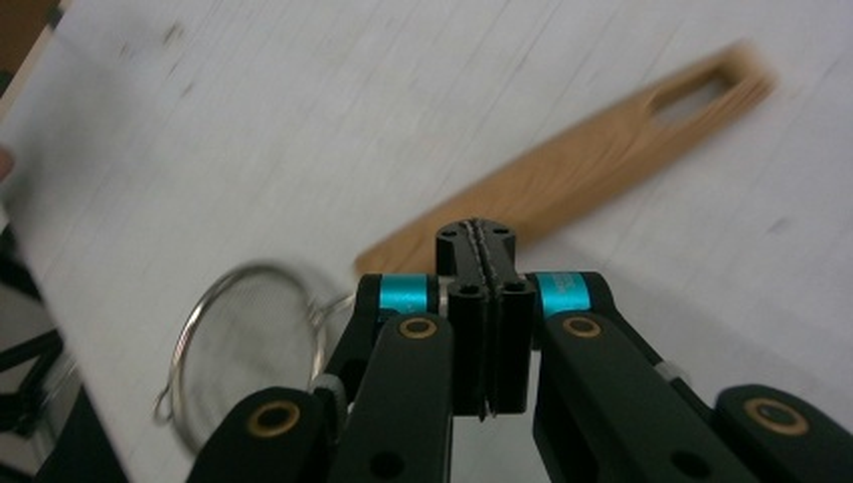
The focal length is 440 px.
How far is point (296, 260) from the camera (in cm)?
17.0
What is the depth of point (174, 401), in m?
0.177
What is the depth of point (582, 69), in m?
0.137
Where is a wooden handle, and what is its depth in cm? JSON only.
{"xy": [608, 151], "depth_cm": 12.3}
